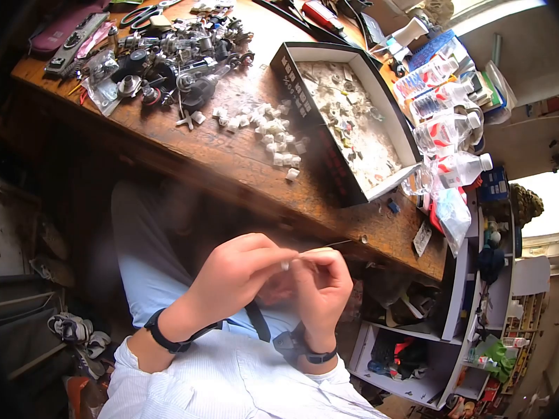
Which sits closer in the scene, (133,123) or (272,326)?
(133,123)

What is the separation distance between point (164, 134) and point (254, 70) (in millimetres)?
198

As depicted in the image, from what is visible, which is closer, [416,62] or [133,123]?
[133,123]

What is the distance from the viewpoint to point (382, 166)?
1.379ft

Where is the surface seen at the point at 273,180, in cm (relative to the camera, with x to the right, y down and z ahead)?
(-0.9, -4.2, 31.7)

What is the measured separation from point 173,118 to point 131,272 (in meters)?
0.365

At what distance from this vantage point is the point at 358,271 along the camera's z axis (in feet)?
4.117

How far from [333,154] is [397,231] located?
0.249 meters

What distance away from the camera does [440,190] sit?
428mm

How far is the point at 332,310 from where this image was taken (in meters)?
0.239

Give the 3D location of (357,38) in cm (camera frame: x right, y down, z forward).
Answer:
(24.7, -56.3, 50.6)

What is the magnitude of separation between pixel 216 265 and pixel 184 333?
104 mm

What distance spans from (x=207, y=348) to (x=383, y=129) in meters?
0.584

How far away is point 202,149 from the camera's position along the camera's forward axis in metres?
0.278

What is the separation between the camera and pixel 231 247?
22.6 cm

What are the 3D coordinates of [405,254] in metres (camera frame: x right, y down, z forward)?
(0.289, 0.105, 0.429)

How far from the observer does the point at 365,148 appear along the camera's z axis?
0.405 m

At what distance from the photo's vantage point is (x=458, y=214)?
17.42 inches

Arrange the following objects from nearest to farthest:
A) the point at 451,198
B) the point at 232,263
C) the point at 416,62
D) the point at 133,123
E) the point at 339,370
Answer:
the point at 232,263
the point at 133,123
the point at 339,370
the point at 451,198
the point at 416,62

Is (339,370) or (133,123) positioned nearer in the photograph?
(133,123)

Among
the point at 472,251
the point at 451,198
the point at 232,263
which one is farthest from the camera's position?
the point at 472,251

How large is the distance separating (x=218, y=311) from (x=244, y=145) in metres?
0.225

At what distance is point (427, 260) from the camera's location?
474 mm
